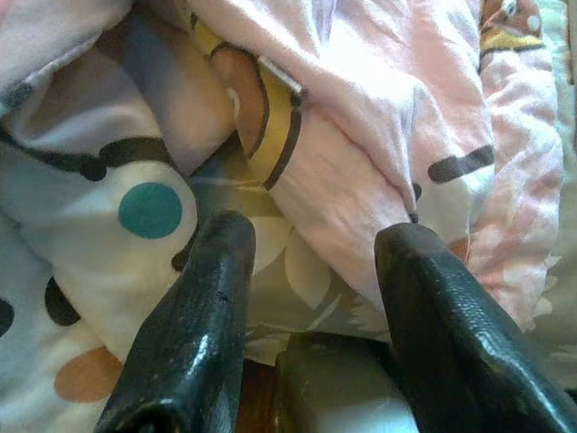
Ranking the spot at (540, 213) and the spot at (159, 115) by distance from the camera, which comes out farther? Tell me briefly.
Answer:
The spot at (540, 213).
Give the depth of the spot at (501, 320) relative to the camera. Tell me briefly.
Answer:
It's roughly 61 millimetres from the lens.
Not the pixel distance, the real one: how far is the spot at (195, 192) from the spot at (501, 320)? Tell me briefly.
Answer:
I'd say 153 millimetres.
Quick sanity check: the spot at (498, 227) more than 300 millimetres out from the camera?
Answer:
No
I need to know if the spot at (481, 91) is closer than 410 millimetres to the camera.
Answer:
Yes
So how far away from us is the spot at (195, 192) in this picture? Tell me briefly.
Answer:
I'd say 187 millimetres.
How far back from the lens is the spot at (194, 237)? Tell me briefly.
Answer:
178 millimetres.
